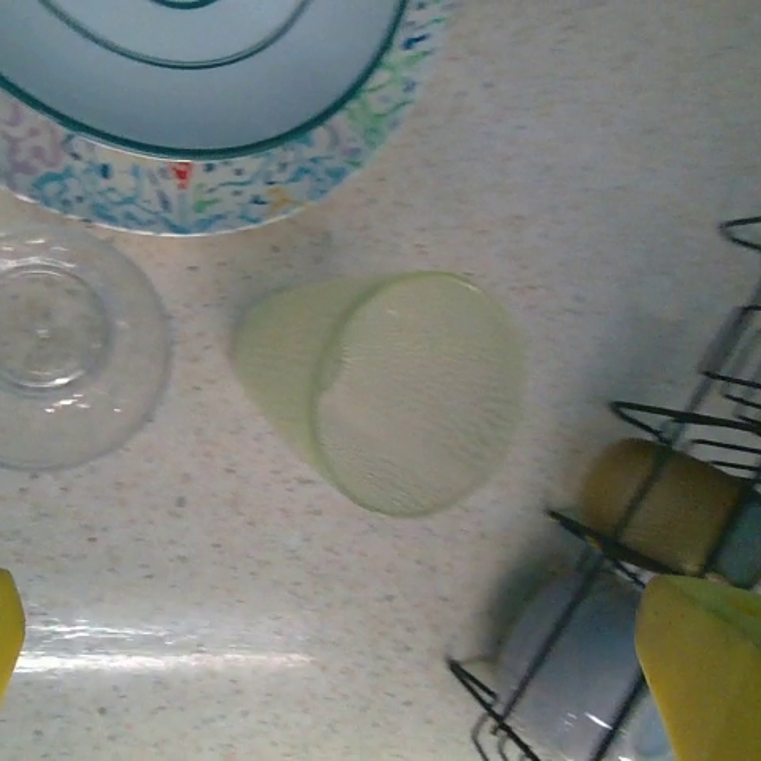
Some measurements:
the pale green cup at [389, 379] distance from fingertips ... 10.2 centimeters.
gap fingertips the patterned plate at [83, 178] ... 19.4 centimeters.
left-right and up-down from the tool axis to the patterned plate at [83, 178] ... Left by 9.1 centimeters / up by 3.6 centimeters.
